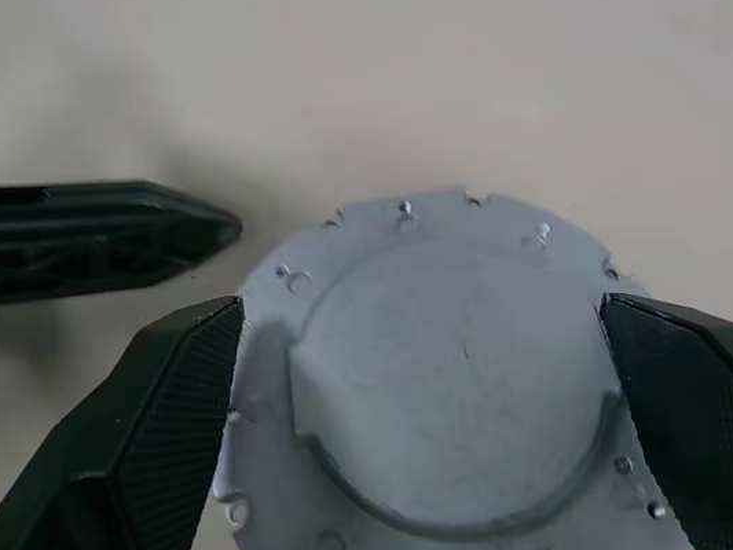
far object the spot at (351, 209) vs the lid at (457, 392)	spot at (351, 209)
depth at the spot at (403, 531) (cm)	8.3
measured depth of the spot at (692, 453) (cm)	7.4
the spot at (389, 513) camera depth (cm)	8.4
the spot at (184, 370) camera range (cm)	7.2
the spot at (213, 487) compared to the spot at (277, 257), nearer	spot at (213, 487)
